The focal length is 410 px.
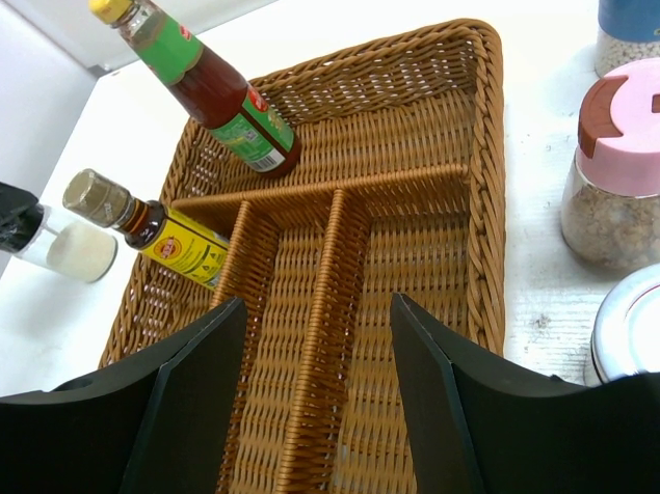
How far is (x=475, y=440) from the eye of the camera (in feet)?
0.20

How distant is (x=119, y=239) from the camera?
1.628ft

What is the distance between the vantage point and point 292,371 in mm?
298

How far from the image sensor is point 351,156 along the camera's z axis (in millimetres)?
357

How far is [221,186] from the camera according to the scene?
16.67 inches

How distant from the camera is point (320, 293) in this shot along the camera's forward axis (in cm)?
25.2

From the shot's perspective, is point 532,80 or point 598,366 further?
point 532,80

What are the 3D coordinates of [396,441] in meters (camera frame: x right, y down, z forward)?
(0.040, 0.118, 0.244)

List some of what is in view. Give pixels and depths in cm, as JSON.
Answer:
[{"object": "dark yellow-labelled sauce bottle", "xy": [168, 232], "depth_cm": 27.8}, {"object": "green-labelled yellow-capped bottle", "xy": [215, 92], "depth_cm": 30.4}, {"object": "pink-lidded jar", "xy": [621, 165], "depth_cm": 16.0}, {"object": "wicker tray", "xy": [491, 155], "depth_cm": 23.2}]

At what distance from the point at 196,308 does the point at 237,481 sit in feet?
0.49

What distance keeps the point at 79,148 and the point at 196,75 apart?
19.20 inches

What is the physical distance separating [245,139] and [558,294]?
10.13 inches

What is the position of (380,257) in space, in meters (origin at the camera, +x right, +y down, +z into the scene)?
(0.037, 0.008, 0.300)

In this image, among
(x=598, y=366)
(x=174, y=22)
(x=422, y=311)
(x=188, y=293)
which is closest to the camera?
(x=422, y=311)

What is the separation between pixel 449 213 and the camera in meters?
0.29

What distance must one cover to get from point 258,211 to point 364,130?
119 millimetres

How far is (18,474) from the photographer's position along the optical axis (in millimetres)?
47

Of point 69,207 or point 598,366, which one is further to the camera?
point 69,207
